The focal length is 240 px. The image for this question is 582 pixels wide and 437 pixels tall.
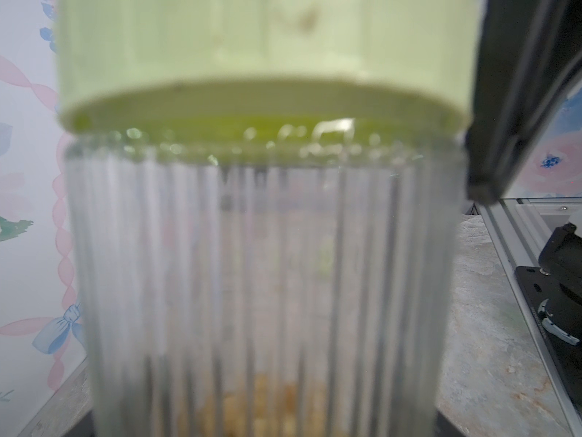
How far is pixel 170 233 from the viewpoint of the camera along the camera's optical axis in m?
0.053

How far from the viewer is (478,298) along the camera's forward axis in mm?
428

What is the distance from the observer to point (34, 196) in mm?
386

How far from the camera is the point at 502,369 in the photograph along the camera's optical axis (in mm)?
344

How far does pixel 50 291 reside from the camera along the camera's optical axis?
1.342 ft

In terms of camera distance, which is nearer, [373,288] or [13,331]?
[373,288]

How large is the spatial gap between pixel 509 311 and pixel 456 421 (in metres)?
0.189

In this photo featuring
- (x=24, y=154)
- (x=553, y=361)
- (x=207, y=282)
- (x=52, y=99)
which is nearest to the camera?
(x=207, y=282)

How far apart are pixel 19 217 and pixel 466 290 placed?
30.18 inches

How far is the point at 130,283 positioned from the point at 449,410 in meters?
0.400

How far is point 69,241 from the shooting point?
1.437ft

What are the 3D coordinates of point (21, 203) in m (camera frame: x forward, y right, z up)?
(0.370, -0.466, 0.024)

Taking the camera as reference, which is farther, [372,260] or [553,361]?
[553,361]

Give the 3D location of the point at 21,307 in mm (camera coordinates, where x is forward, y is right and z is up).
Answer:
(371, -470, -145)

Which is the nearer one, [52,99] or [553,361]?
[553,361]

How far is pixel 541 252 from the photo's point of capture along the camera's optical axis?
35.7 centimetres

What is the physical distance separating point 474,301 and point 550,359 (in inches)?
3.80

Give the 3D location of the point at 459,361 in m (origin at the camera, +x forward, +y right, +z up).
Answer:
(0.358, 0.226, -0.182)

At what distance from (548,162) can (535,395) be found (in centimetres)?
43.6

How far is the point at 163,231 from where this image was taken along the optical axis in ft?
0.175

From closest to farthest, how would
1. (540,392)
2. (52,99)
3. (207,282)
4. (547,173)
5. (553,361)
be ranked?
(207,282) < (540,392) < (553,361) < (52,99) < (547,173)

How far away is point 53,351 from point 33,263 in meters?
0.165

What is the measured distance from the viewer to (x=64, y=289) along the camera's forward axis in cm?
43.0
